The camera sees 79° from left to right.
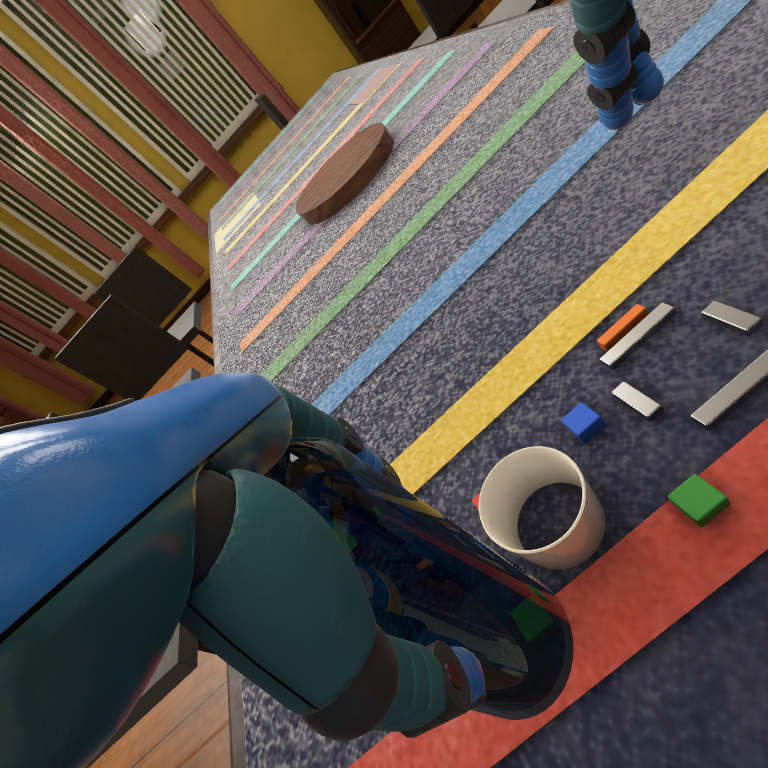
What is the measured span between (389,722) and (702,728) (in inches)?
13.42

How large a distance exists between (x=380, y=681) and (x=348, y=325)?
0.908 meters

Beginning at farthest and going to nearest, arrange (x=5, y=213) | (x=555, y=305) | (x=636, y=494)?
(x=5, y=213) → (x=555, y=305) → (x=636, y=494)

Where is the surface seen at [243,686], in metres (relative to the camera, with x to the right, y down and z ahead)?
(-0.183, 0.393, 0.601)

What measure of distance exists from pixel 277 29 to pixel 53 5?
184.4 centimetres

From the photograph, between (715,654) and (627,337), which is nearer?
(715,654)

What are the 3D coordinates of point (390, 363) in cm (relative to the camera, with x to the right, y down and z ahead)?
(1.1, -3.5, 79.6)

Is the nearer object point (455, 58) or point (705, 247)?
point (705, 247)

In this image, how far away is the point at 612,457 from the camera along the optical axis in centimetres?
45.5

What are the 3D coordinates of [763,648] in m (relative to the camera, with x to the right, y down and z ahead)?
(0.258, 0.180, 0.315)

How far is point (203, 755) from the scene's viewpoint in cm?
158.1

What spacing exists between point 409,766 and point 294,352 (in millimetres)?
808

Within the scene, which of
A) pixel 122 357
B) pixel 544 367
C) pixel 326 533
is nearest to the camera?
pixel 326 533

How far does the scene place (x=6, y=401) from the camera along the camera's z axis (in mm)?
5117

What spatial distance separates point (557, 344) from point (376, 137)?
115.3 cm

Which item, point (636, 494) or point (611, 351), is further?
point (611, 351)

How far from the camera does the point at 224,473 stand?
0.093 metres

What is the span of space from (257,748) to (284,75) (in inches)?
217.65

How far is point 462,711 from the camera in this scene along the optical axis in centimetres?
11.3

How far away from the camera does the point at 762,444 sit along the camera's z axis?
377 mm

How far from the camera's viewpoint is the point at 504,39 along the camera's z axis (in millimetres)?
1346

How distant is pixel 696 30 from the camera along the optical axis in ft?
2.471

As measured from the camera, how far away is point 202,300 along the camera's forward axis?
5424 mm
